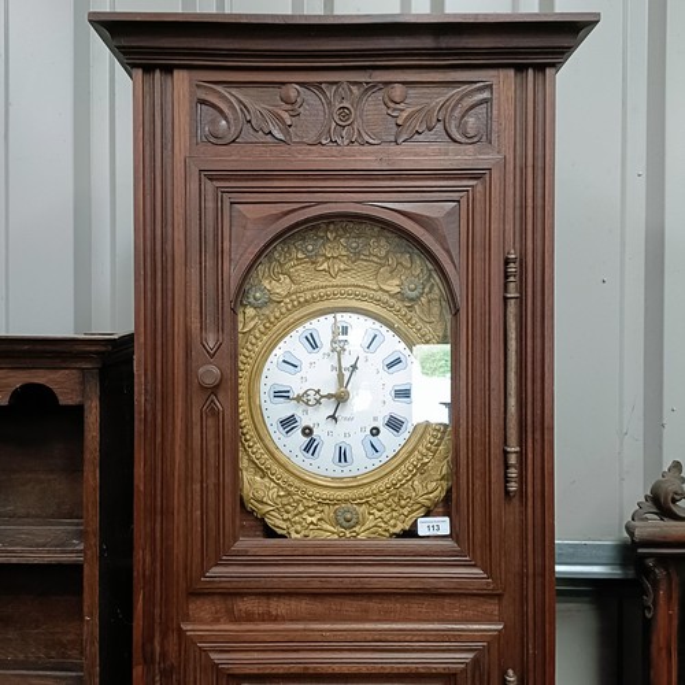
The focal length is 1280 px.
How long is the clock hand at [344, 392] physically? Answer in a sentence. Answer: The real-world length of the clock hand at [344, 392] comes to approximately 0.09 m.
The carved wood ornament at [343, 114] — depth? Answer in a sentence. Answer: Seen from the camera, the carved wood ornament at [343, 114] lies at a depth of 1.71 m.
In the real world, how wide is the white enamel dial at [339, 395]? Answer in a sentence. Answer: The width across the white enamel dial at [339, 395] works out to 0.23 m.
Measure longest side of the carved wood ornament at [343, 114]. Answer in a sentence. Answer: At its longest, the carved wood ornament at [343, 114] measures roughly 0.39 m.
